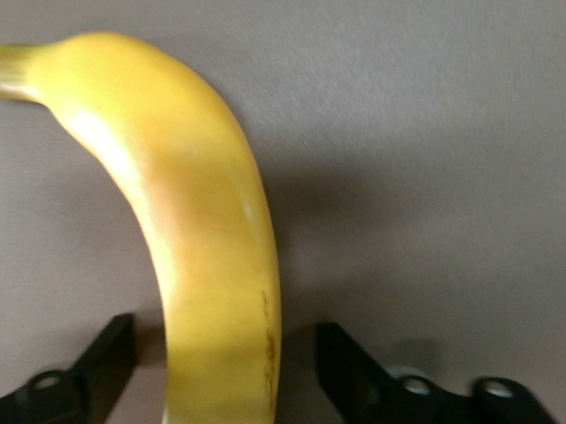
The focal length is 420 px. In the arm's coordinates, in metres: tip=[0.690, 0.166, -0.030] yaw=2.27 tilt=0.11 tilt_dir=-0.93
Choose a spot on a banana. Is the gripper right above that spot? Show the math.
Banana: at (200, 231)
Where the gripper would land: (230, 328)
Offset right in the picture ~ 0.002 m
Offset up in the picture ~ 0.051 m
Picture right, in the arm's axes = (cos(yaw), sin(yaw)) = (cos(2.27), sin(2.27)) = (-0.644, 0.765)
Picture up, in the arm's axes = (-sin(yaw), cos(yaw)) = (-0.765, -0.644)
Move = offset right * picture right + offset up * picture up = 0.002 * (-0.644, 0.765) + 0.051 * (-0.765, -0.644) = (-0.040, -0.031) m
Target = tip + move = (0.690, 0.166) + (-0.040, -0.031) = (0.650, 0.135) m
Distance to move = sqrt((-0.040)**2 + (-0.031)**2) = 0.051 m
Lined up (within 0.02 m)? 0.051 >= 0.02, so no
